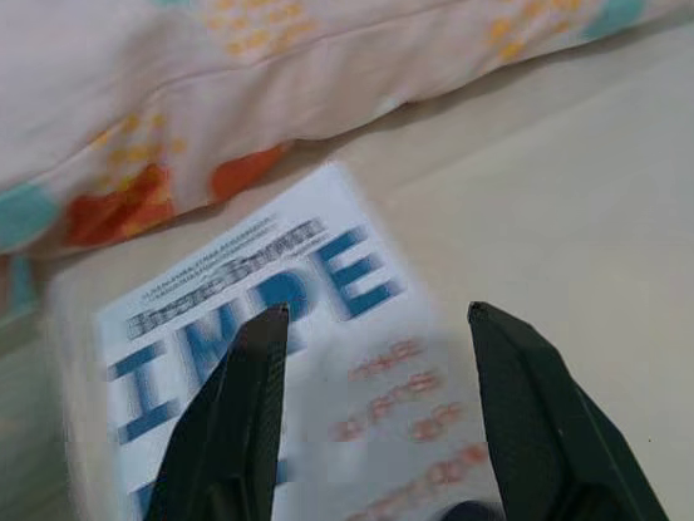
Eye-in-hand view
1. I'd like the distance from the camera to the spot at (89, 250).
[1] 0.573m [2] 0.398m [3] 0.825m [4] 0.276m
4
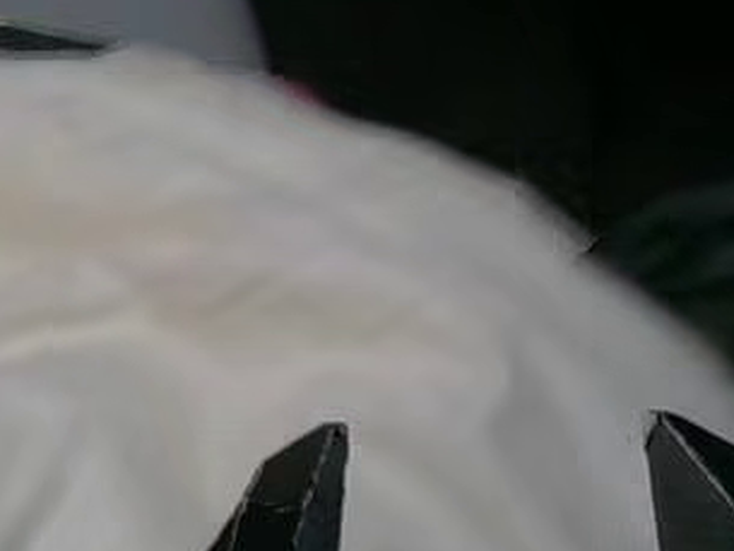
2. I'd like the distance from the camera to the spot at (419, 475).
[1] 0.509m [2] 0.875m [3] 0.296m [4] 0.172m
4
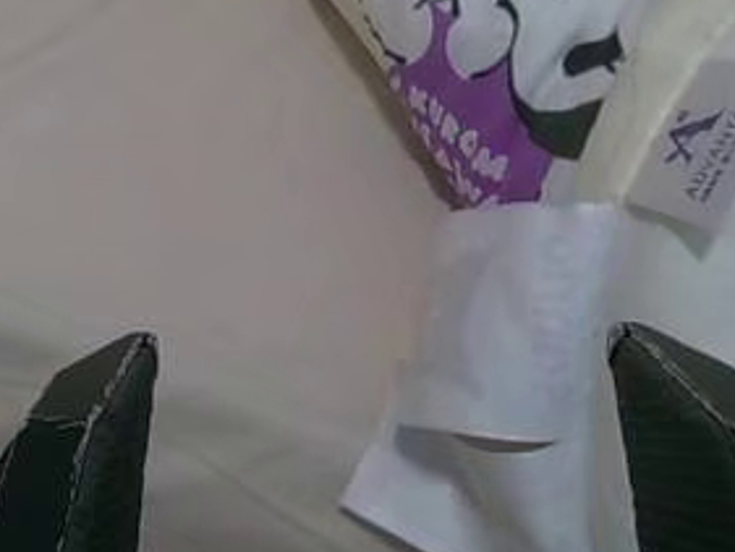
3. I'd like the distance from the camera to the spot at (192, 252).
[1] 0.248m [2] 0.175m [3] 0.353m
3
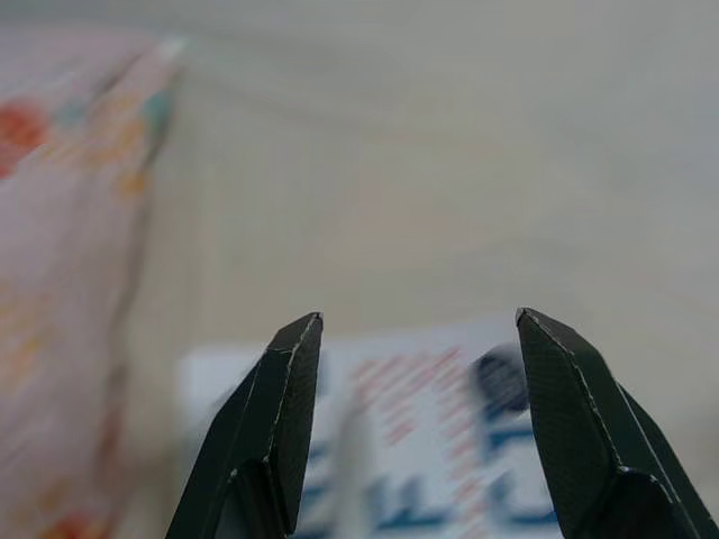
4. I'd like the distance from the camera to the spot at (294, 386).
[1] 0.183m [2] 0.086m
2
